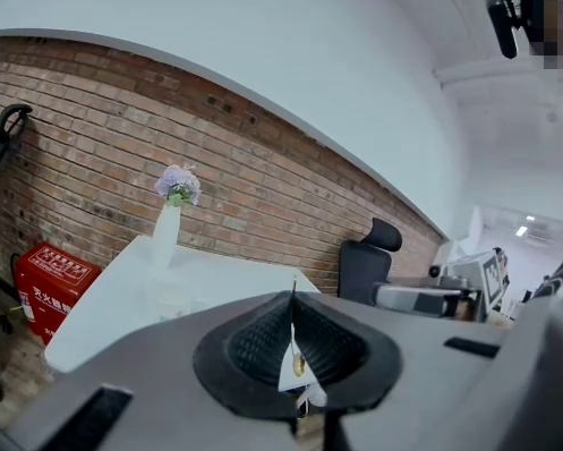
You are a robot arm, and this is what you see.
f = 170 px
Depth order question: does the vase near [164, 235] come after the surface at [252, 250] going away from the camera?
Nope
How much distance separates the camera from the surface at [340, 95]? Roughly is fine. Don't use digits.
Six hundred fifty-four millimetres
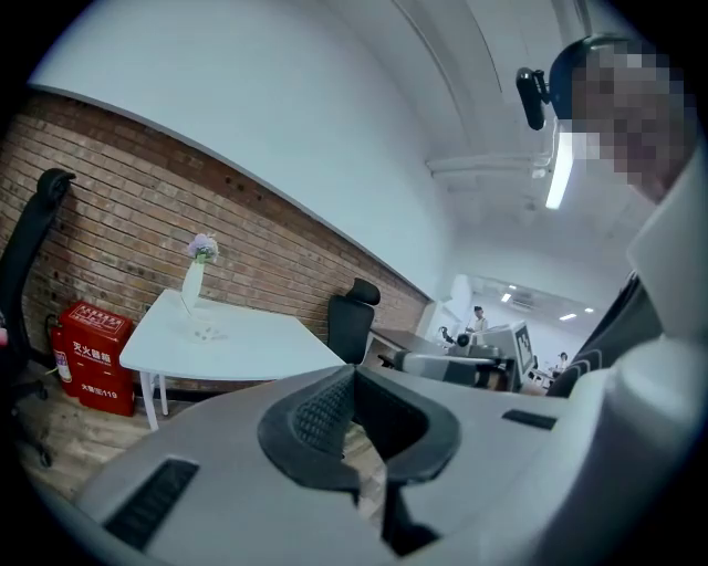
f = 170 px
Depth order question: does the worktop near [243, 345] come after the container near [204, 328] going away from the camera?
Yep
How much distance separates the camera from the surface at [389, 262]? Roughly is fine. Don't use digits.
One thousand five hundred ninety-four millimetres
